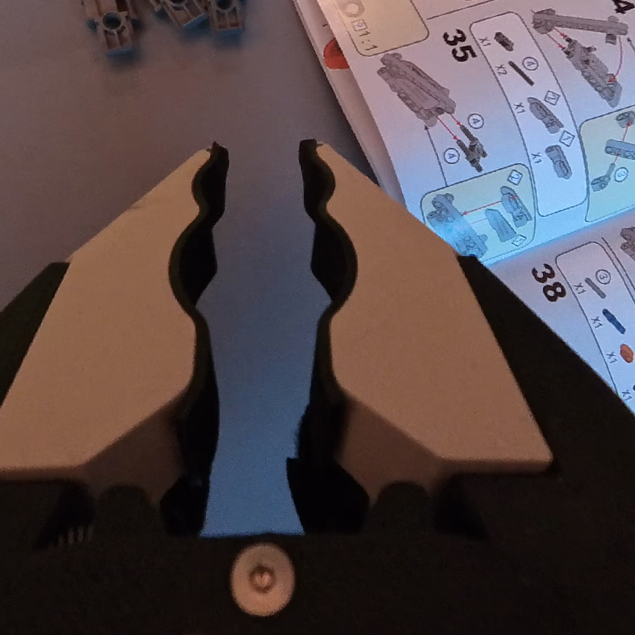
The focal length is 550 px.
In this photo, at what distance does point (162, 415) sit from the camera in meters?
0.07

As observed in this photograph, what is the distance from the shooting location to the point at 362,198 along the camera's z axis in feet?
0.36

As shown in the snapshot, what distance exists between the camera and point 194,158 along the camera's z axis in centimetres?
11.8

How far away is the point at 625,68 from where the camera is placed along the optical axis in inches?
6.82

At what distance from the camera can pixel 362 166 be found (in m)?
0.18
